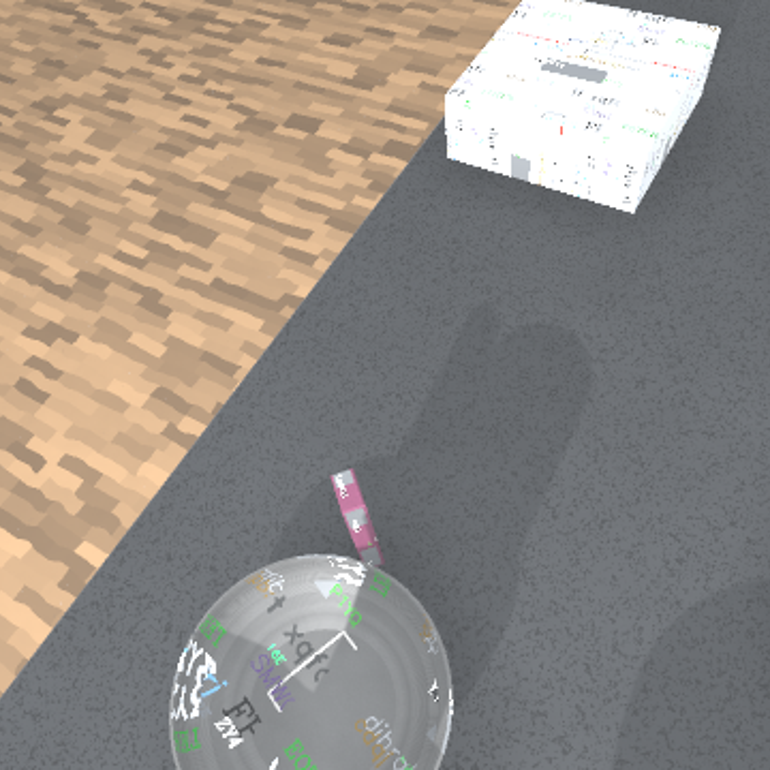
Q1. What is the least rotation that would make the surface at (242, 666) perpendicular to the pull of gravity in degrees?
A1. 30

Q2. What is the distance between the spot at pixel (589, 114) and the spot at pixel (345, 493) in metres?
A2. 0.281

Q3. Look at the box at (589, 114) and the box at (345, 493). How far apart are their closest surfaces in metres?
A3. 0.253

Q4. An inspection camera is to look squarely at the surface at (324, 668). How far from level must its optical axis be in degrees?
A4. 90

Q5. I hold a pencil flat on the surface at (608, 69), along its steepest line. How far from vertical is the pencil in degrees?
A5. 90

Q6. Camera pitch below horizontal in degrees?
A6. 57

